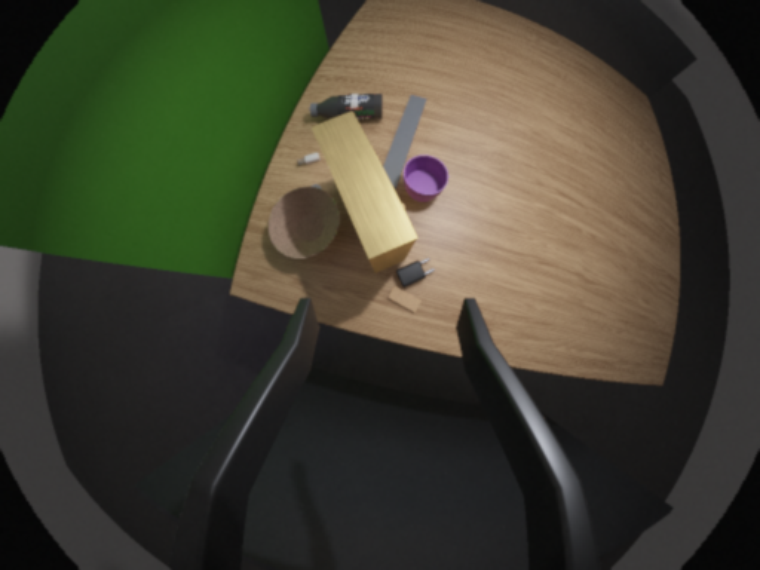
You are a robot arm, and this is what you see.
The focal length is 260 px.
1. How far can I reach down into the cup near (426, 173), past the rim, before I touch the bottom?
4.4 cm
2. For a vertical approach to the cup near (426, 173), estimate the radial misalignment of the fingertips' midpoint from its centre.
21.1 cm
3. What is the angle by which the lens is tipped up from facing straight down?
3 deg
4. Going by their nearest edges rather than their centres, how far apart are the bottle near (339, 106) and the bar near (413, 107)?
3.4 cm
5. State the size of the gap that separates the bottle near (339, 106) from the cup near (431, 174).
12.2 cm
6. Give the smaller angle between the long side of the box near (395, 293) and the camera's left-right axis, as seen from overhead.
29 deg
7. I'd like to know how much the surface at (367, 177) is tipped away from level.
0 deg
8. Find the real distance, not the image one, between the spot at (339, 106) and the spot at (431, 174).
21.6 cm
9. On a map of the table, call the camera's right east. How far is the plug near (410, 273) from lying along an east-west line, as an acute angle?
25 deg
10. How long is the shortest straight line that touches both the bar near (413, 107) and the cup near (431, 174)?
1.1 cm
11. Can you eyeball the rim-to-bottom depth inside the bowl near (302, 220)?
4.3 cm
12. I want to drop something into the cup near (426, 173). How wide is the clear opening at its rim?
7.0 cm
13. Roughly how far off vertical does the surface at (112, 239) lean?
0 deg
